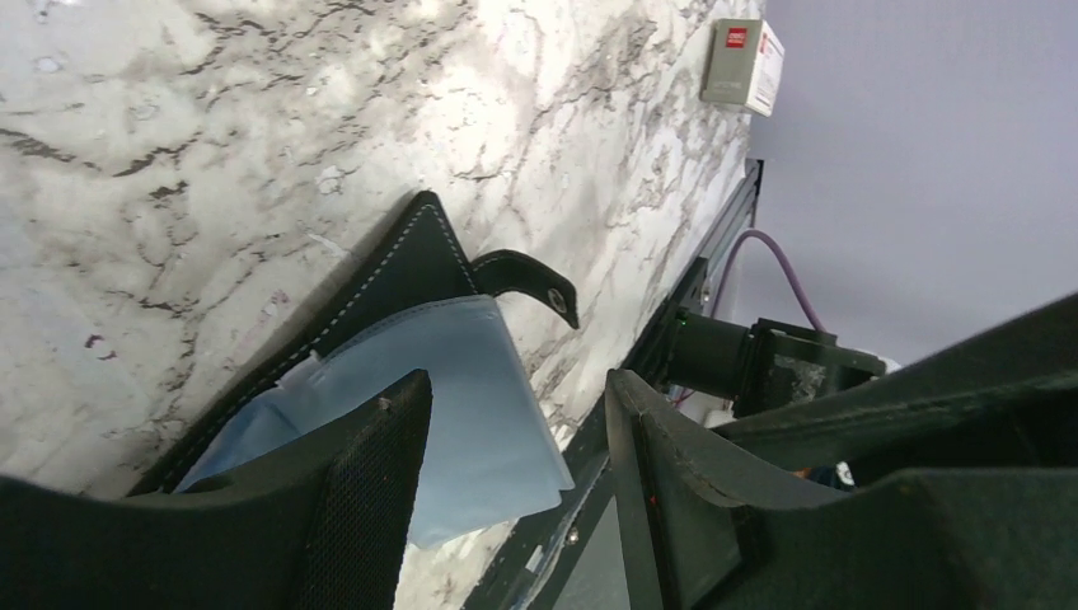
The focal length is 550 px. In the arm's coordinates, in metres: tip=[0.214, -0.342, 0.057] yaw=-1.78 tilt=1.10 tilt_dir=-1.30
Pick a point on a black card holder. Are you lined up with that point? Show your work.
Black card holder: pixel (417, 272)
Spot straight below the gripper: (478, 368)
Offset right in the picture ≈ 0.008 m (measured in the arm's xy plane; from this camera angle, the point appears left of the landing spot)
Offset up in the picture ≈ 0.021 m
Picture right, in the arm's axes = (cos(yaw), sin(yaw)) = (cos(-1.78), sin(-1.78)) = (-0.208, -0.978)
Picture up, in the arm's axes = (-sin(yaw), cos(yaw)) = (0.978, -0.208)
Move = offset right · picture right + offset up · picture up = 0.008 · (-0.208, -0.978) + 0.021 · (0.978, -0.208) = (0.019, -0.012) m
Goal = tip + move = (0.214, -0.342) + (0.019, -0.012) = (0.233, -0.354) m
Distance to move = √(0.019² + (-0.012)²) = 0.022 m
Lined up (within 0.02 m)? 0.022 ≥ 0.02, so no
